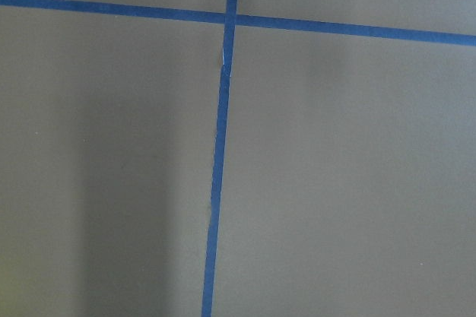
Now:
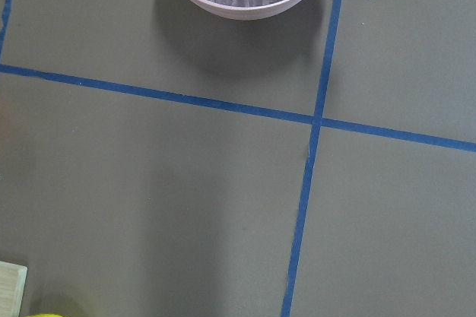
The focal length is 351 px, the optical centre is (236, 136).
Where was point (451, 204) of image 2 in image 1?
[392, 104]
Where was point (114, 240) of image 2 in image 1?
[1, 186]
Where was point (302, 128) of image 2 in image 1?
[212, 29]
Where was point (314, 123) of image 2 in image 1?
[227, 22]
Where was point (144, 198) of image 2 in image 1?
[30, 132]
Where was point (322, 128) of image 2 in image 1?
[236, 27]
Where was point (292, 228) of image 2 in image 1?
[211, 150]
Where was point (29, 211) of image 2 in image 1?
out of view
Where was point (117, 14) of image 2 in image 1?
out of view
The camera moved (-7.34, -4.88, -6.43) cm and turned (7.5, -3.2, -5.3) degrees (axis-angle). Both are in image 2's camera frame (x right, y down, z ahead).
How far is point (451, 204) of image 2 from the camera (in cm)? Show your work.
In image 1: (392, 104)
Lens distortion: small
Corrected for the turn = (392, 104) rotated by (-7.5, 3.2, 5.3) degrees = (416, 166)
Parallax in y = 166 − 204 = -38 px
Pixels from centre = 166 − 136 = 30 px
Depth = (focal length × move down − pixels from centre × move ahead) / parallax = (351 × (-4.88) − 30 × (-6.43)) / (-38) = (-1712.88 − (-192.9)) / (-38) = -1519.98 / (-38) = 40.0 cm
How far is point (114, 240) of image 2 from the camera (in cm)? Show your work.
In image 1: (1, 186)
Lens distortion: small
Corrected for the turn = (1, 186) rotated by (-7.5, 3.2, 5.3) degrees = (18, 210)
Parallax in x = 18 − 114 = -96 px
Pixels from centre = 18 − 236 = -218 px
Depth = (focal length × move right − pixels from centre × move ahead) / parallax = (351 × (-7.34) − (-218) × (-6.43)) / (-96) = (-2576.34 − 1401.74) / (-96) = -3978.08 / (-96) = 41.4 cm
